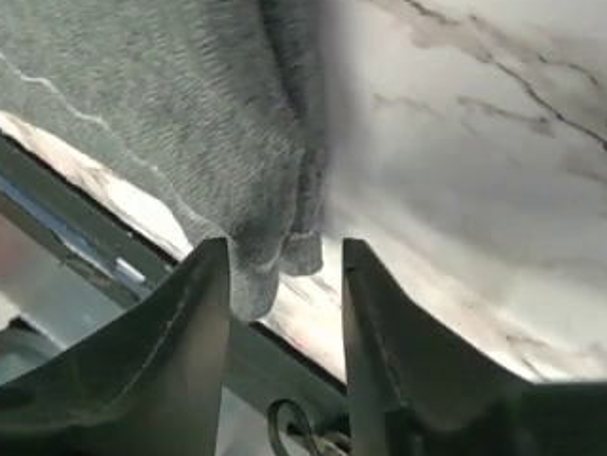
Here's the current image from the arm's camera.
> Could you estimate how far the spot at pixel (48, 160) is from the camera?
Depth: 296 mm.
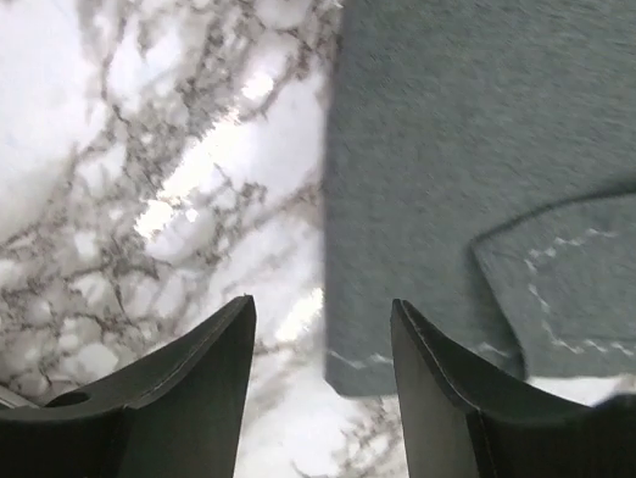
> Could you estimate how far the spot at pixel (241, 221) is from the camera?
Depth: 244 mm.
